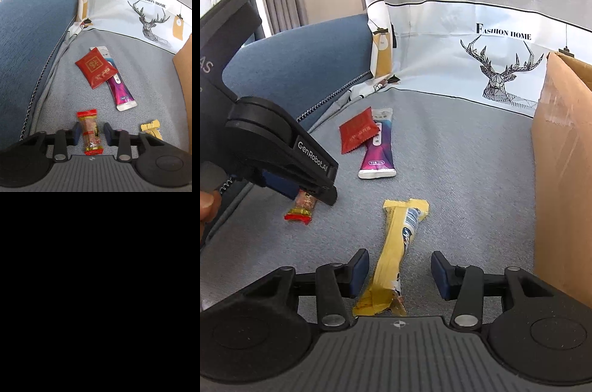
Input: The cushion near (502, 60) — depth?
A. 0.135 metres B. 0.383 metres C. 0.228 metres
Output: B. 0.383 metres
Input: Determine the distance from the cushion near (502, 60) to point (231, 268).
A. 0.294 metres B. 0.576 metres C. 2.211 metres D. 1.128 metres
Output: B. 0.576 metres
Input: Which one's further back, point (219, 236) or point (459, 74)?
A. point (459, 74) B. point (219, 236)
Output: A. point (459, 74)
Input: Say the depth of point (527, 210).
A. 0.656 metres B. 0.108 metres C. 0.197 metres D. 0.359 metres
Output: C. 0.197 metres
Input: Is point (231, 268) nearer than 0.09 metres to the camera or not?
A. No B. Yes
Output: A. No
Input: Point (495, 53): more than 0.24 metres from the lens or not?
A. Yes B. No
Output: A. Yes
